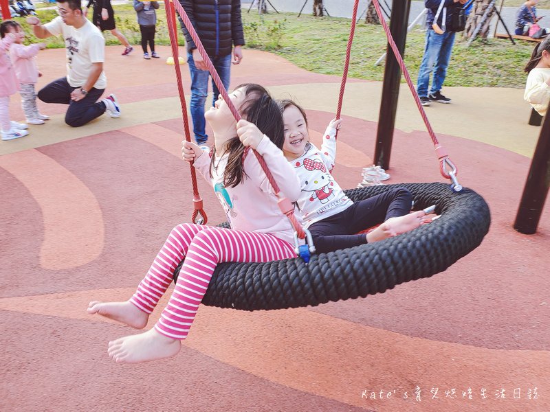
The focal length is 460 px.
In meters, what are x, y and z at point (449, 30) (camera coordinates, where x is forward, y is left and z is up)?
(5.71, -2.17, 2.19)

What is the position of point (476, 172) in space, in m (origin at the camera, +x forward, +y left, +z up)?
(4.02, -1.76, 0.30)

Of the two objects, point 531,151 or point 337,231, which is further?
point 531,151

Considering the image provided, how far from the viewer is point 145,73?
7.70 metres

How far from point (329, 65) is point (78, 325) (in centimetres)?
734

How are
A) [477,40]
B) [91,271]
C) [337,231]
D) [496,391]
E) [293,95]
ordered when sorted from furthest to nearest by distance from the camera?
[477,40] > [293,95] > [91,271] > [337,231] > [496,391]

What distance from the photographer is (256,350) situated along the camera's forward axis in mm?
2068

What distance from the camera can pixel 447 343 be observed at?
2.09m

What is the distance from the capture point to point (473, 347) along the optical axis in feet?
6.78

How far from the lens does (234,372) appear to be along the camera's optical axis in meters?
1.94

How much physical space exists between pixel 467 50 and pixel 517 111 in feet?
12.2

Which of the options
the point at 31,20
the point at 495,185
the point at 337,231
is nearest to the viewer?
the point at 337,231

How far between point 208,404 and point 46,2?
2042 centimetres

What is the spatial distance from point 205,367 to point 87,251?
1.31 m

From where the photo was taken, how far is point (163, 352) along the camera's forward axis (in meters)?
1.65

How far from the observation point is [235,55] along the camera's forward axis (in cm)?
450

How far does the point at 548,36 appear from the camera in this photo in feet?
14.9

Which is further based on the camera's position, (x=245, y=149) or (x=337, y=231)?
(x=337, y=231)

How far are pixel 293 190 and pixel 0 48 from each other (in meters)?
4.21

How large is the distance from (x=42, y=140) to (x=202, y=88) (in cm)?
186

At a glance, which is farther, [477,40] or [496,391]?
[477,40]

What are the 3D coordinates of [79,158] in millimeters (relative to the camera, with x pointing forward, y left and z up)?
(4289, 1830, 441)

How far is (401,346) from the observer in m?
2.08
